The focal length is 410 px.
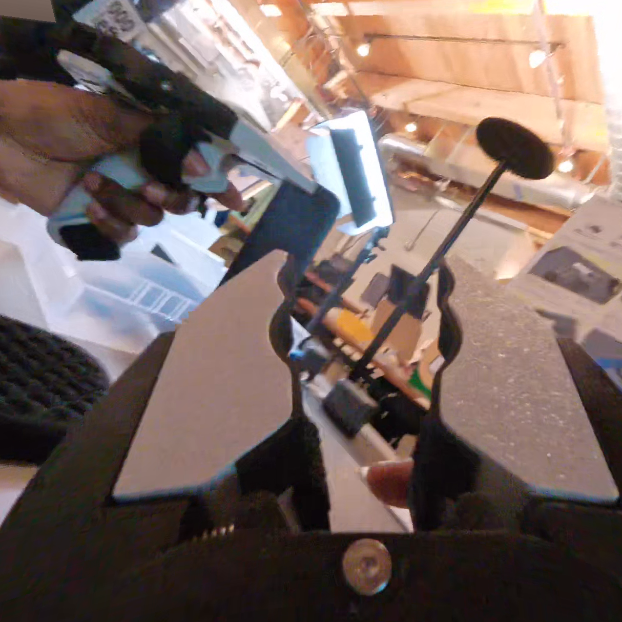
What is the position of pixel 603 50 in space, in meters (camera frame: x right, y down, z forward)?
(1.466, -1.304, 1.786)

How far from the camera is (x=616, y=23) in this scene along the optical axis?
1.627 m

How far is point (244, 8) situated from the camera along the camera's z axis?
168.33 inches

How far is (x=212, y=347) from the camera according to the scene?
92 millimetres

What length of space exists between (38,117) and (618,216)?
74.5 cm

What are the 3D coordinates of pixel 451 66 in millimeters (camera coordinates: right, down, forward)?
(1450, -2506, 3888)

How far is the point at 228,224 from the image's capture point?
11.089 feet

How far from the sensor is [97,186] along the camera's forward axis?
0.237 m

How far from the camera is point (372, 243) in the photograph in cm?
108.0

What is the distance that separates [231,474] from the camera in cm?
6.9

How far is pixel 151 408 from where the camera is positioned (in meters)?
0.081

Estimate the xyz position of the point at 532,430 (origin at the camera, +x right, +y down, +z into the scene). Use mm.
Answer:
(39, 20, 68)

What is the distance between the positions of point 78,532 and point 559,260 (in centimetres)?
70.0

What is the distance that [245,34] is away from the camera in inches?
178.34
